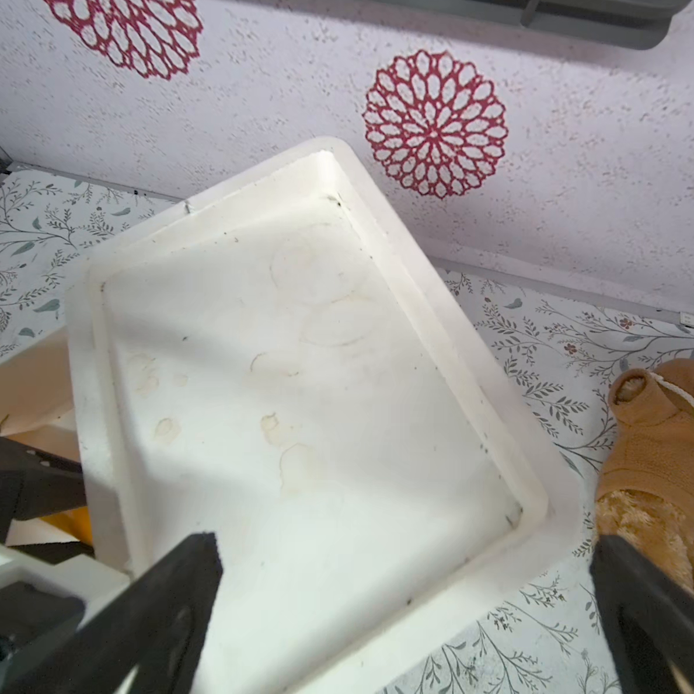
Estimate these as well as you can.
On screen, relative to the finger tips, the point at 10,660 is lower.
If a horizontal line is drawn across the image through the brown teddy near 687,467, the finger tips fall below it.
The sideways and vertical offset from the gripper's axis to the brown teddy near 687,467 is 25.7cm to the right and 17.3cm down.
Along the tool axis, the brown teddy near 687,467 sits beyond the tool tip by 21.2cm.
